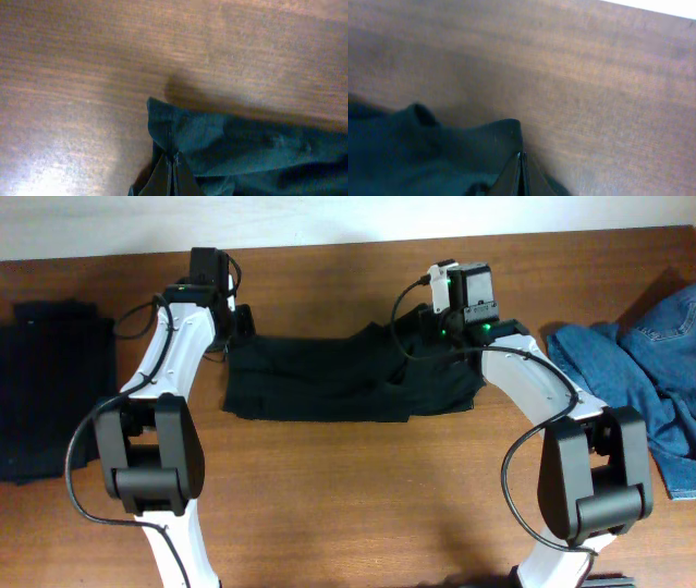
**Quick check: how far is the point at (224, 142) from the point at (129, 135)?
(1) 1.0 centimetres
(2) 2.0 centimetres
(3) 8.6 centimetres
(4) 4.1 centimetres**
(3)

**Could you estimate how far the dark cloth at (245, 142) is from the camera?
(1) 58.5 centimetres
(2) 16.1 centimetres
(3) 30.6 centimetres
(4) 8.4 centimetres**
(2)

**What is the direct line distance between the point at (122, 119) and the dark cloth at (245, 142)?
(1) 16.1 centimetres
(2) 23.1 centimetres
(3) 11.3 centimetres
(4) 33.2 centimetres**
(3)

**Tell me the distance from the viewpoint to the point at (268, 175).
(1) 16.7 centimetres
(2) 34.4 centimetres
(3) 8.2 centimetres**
(1)

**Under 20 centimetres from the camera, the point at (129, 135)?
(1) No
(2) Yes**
(2)

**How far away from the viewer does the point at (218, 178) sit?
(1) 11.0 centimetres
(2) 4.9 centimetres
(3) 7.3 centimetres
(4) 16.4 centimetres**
(4)

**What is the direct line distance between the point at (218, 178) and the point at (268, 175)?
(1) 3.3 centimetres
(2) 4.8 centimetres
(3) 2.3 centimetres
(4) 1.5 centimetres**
(2)

